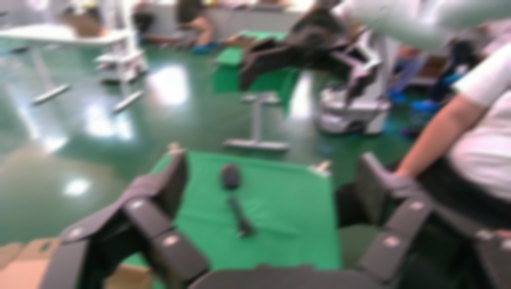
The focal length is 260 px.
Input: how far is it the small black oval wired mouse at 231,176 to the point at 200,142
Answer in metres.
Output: ~1.7 meters.
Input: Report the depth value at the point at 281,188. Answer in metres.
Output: ~0.8 meters.
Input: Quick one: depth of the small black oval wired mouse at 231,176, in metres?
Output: ~0.8 meters.
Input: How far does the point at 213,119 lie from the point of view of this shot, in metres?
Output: ~2.8 meters.
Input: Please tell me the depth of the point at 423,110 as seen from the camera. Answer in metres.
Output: ~3.2 meters.
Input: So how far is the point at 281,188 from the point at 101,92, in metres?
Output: ~3.2 meters.
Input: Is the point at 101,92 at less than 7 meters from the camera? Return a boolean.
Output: True
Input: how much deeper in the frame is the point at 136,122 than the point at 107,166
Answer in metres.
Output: ~0.6 meters.
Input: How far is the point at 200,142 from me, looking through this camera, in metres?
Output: ~2.4 meters.
